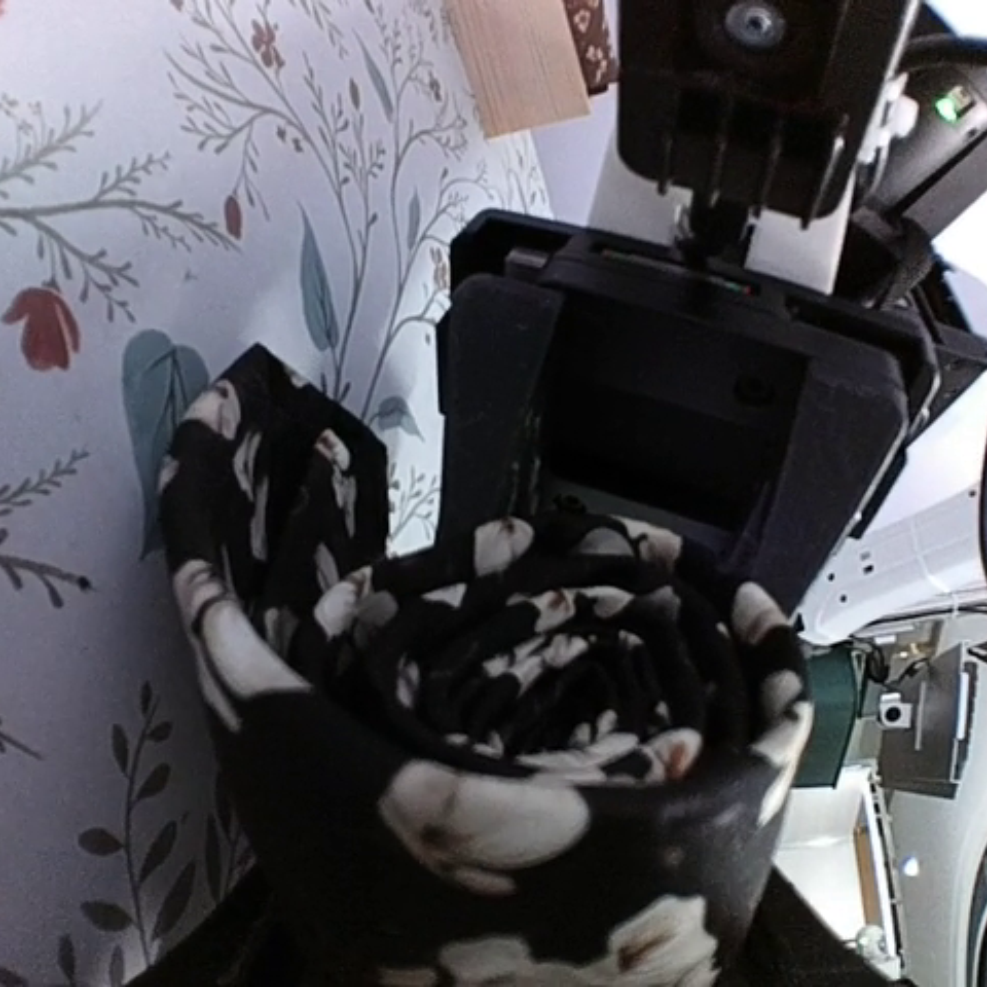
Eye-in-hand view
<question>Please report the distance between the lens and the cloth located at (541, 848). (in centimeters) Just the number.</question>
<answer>4.6</answer>
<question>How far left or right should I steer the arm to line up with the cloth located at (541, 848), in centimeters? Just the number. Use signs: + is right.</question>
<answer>+0.2</answer>
